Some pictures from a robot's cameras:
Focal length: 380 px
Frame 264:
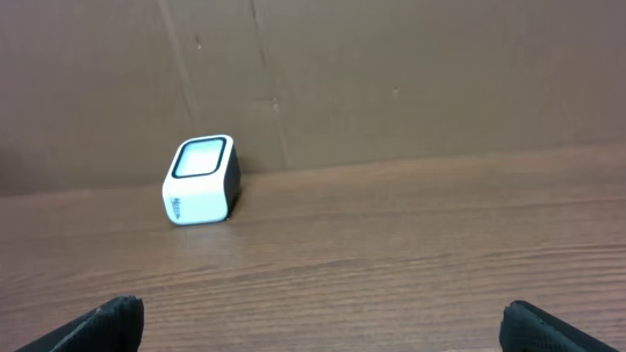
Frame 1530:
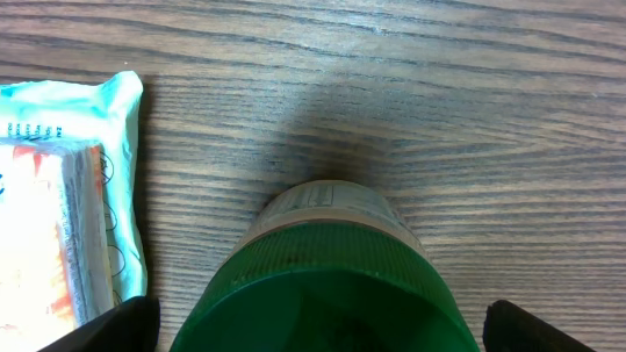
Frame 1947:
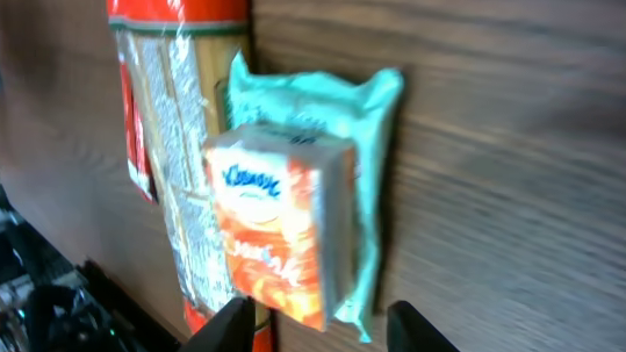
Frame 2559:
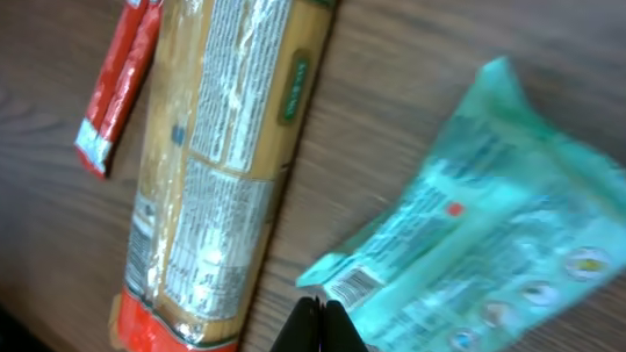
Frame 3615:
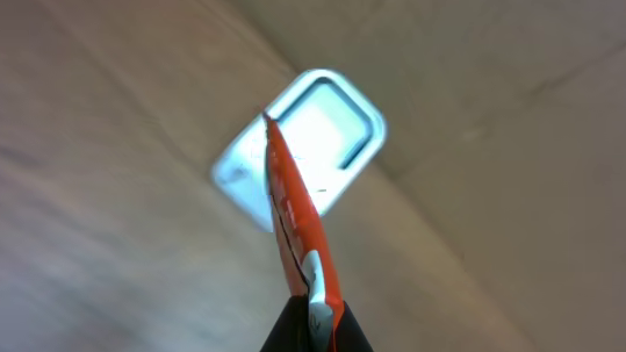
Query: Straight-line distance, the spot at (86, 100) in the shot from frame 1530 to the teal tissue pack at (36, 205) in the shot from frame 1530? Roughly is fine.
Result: Around 42 mm
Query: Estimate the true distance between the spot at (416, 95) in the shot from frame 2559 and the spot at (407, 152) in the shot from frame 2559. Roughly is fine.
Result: Around 25 mm
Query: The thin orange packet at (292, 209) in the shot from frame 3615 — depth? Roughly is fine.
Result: Around 107 mm
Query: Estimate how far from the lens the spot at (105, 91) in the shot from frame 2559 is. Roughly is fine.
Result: Around 232 mm
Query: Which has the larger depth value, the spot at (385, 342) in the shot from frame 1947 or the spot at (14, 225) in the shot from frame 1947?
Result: The spot at (14, 225) in the shot from frame 1947
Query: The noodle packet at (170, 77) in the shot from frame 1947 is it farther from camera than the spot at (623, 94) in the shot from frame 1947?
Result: Yes
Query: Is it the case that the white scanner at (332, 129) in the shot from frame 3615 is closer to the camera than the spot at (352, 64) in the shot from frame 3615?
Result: Yes
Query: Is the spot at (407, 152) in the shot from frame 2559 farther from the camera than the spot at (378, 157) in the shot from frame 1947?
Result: Yes
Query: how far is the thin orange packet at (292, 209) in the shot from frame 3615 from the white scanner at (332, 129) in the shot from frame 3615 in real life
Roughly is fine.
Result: Around 216 mm
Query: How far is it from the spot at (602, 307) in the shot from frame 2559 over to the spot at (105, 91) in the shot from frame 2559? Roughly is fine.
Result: Around 275 mm
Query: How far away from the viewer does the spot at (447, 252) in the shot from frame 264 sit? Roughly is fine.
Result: Around 389 mm
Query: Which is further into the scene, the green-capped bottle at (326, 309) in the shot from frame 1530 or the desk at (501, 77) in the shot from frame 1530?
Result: The desk
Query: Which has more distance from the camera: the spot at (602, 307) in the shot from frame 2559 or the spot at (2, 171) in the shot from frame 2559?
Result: The spot at (2, 171) in the shot from frame 2559
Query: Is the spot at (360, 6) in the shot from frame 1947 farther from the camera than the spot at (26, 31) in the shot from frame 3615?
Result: No
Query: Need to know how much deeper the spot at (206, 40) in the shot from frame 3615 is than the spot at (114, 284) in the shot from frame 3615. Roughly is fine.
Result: Around 117 mm
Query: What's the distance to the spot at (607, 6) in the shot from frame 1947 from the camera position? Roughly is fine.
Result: Around 94 mm
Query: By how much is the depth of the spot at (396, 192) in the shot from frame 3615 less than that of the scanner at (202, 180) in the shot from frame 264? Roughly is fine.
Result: 83 mm
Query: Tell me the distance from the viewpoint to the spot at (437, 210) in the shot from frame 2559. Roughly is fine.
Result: Around 145 mm
